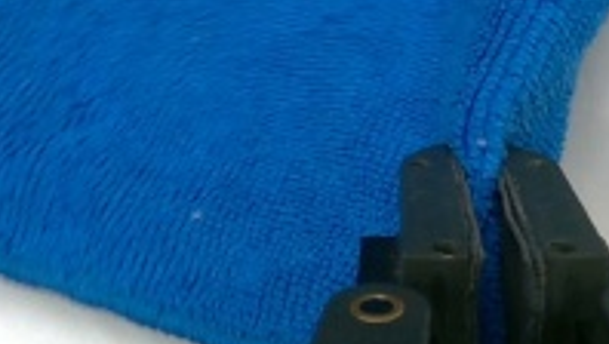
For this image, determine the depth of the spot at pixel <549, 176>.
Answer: It's about 8.8 cm away.
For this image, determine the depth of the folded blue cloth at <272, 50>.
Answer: It's about 14.6 cm away.
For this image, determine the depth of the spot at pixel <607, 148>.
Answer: It's about 12.7 cm away.
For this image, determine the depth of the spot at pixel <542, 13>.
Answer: It's about 10.5 cm away.
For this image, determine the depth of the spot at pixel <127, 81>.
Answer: It's about 15.0 cm away.
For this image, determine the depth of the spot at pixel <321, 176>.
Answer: It's about 12.4 cm away.
